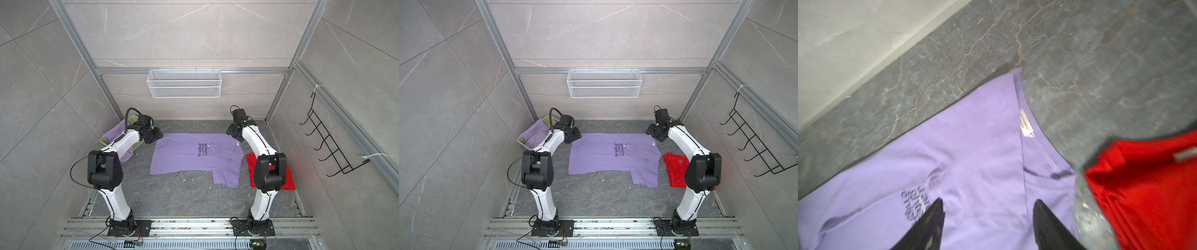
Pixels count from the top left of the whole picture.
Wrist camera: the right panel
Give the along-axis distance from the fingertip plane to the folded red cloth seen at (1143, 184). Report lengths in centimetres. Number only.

5.7

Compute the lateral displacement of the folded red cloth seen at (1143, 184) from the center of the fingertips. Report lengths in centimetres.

18.8 to the right

